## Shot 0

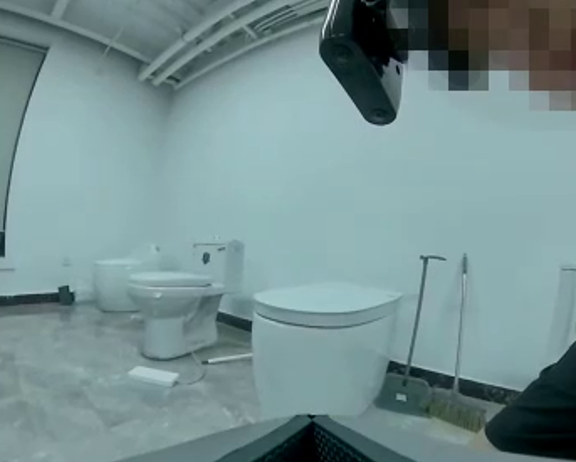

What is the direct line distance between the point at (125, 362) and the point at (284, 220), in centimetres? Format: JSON {"answer_cm": 125.8}
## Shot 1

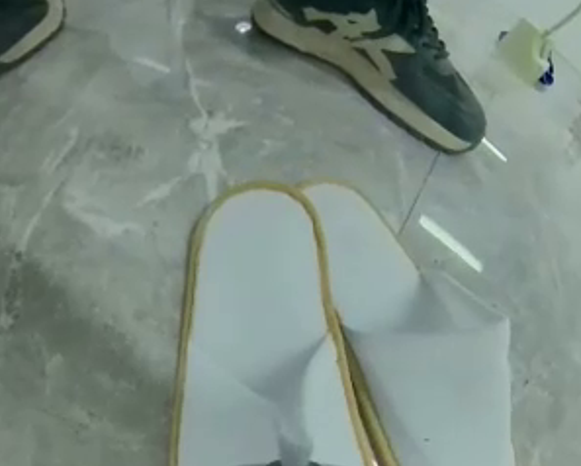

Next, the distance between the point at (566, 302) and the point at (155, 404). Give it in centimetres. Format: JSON {"answer_cm": 39.4}
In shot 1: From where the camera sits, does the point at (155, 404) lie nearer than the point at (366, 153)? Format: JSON {"answer": true}
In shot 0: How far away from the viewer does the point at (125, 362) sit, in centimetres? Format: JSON {"answer_cm": 103.6}
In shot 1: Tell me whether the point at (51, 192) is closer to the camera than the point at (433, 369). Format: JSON {"answer": false}
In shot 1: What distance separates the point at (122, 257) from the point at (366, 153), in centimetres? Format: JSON {"answer_cm": 21.3}
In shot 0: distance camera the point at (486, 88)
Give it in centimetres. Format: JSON {"answer_cm": 114.2}
